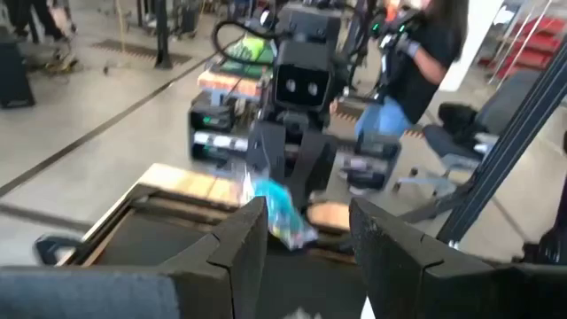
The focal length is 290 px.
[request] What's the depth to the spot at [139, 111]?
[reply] 2906 millimetres
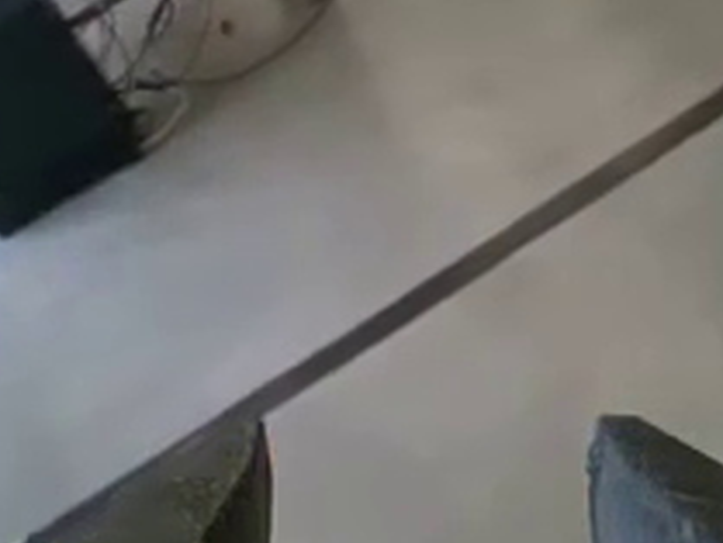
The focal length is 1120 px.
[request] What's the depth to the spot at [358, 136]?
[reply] 2623 millimetres
